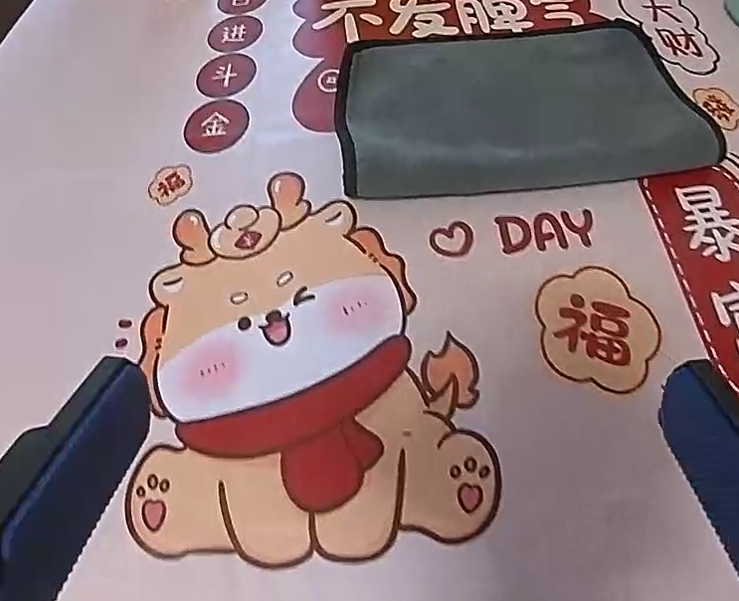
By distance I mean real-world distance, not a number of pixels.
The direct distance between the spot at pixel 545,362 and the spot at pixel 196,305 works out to twenty-two centimetres.
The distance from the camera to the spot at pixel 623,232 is forty centimetres.
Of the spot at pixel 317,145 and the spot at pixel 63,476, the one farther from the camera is the spot at pixel 317,145.
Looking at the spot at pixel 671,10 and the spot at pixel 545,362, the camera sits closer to the spot at pixel 545,362.
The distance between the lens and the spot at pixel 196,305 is thirty-nine centimetres.
